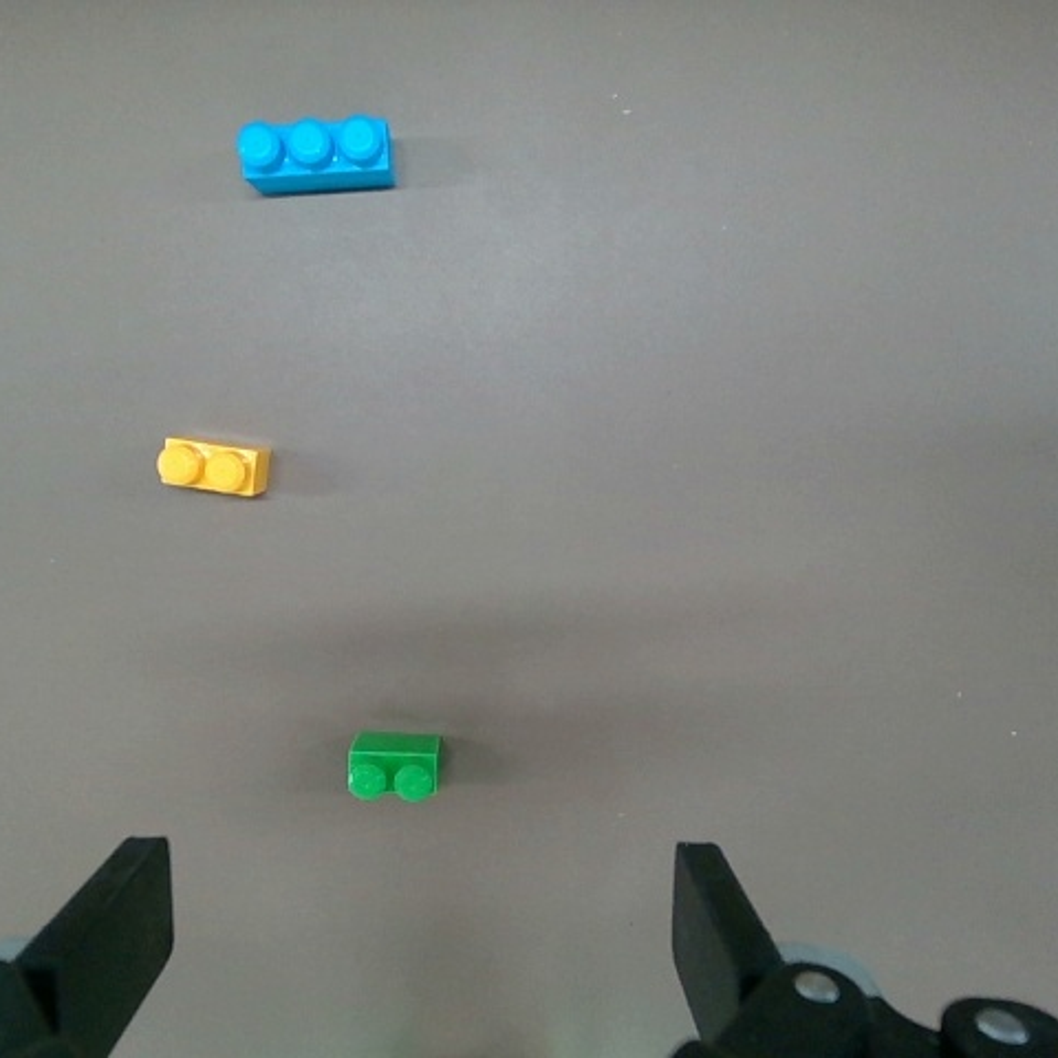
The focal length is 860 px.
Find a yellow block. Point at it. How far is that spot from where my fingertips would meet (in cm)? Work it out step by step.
Where the fingertips would meet: pixel (427, 861), depth ~ 16.4 cm
Yellow block: pixel (192, 463), depth ~ 56.2 cm
Forward = object depth - fingertip depth = 56.2 - 16.4 = 39.8 cm
Right of the fingertips ~ -17.9 cm
Down from the fingertips ~ -11.1 cm
Distance = sqrt(forward**2 + right**2 + down**2) = sqrt(39.8**2 + (-17.9)**2 + (-11.1)**2) = 45.0 cm
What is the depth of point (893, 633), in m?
0.627
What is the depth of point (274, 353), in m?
0.598
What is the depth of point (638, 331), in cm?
59.5
